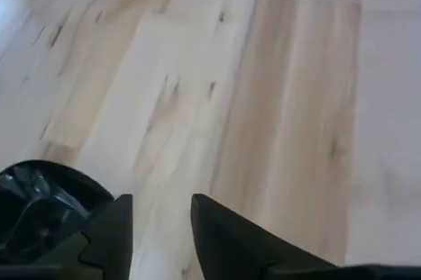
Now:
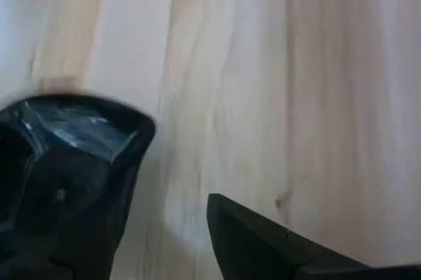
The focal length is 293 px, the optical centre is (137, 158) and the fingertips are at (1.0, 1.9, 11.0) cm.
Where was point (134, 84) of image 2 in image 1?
[113, 168]
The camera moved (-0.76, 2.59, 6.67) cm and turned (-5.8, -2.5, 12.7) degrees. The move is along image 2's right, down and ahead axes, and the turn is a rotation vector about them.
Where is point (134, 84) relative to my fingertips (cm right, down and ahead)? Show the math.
Same point in image 1: (113, 168)
Lens distortion: small
With the camera's turn undone = (113, 168) rotated by (5.8, 2.5, -12.7) degrees = (125, 142)
Shift in y = 142 - 84 = 58 px
Pixels from centre = 142 - 158 = -16 px
Depth = (focal length × move down - pixels from centre × move ahead) / shift = (293 × 2.59 - (-16) × 6.67) / 58 = (758.87 - (-106.72)) / 58 = 865.59 / 58 = 14.9 cm
Right of the camera = (x - centre x) × depth / focal length = (134 - 137) × 14.9 / 293 = -0.2 cm
Down from the camera = (y - centre y) × depth / focal length = (84 - 158) × 14.9 / 293 = -3.8 cm
From the fingertips = (right, down, depth) - fingertips = (-0.2, -3.8, 14.9) - (1.0, 1.9, 11.0) = (-1.2, -5.7, 3.9) cm
Is that point where the fingertips would close? no
